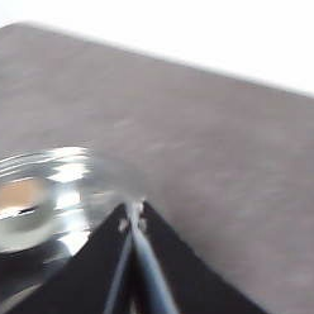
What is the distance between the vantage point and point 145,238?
4.33 inches

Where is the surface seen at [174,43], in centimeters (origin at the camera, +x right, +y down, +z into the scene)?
(3.0, -19.7, 97.9)

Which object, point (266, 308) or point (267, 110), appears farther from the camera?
point (267, 110)

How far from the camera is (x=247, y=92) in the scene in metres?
0.903

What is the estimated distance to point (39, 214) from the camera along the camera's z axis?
0.479 m

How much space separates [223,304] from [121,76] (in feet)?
2.929

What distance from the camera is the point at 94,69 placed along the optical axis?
0.987m

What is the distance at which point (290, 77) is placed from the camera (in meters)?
0.897

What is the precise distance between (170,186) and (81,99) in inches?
10.03

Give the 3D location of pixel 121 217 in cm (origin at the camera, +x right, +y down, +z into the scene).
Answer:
(-0.8, 1.2, 12.0)

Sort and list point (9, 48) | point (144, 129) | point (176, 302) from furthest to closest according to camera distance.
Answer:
point (9, 48), point (144, 129), point (176, 302)

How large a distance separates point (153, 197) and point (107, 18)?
42.8 centimetres

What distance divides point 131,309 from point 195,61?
0.877 m

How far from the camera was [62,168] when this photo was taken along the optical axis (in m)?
0.576

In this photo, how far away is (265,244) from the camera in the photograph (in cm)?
67.2

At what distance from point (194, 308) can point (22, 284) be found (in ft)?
1.831

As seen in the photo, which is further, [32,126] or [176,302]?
[32,126]

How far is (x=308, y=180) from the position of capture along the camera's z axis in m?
0.746

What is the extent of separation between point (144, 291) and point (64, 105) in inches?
32.20

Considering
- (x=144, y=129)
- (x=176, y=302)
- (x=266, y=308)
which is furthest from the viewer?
(x=144, y=129)

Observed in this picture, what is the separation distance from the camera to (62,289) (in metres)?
0.090

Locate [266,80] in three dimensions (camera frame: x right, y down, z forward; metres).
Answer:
(0.177, -0.124, 0.922)
